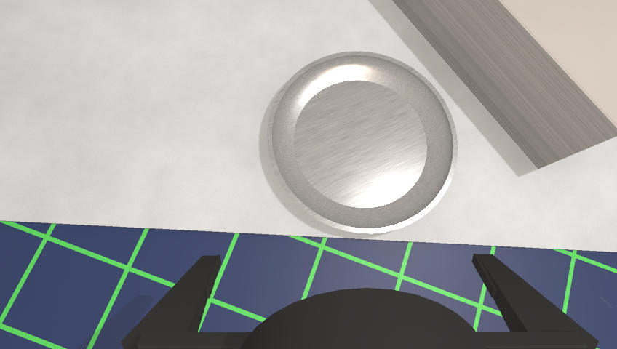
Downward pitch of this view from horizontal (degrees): 75°
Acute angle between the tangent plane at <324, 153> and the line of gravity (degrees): 90°
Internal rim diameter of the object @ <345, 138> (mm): 129mm
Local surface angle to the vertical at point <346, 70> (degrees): 68°
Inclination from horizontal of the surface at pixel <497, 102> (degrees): 90°
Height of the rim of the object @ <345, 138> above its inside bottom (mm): 10mm
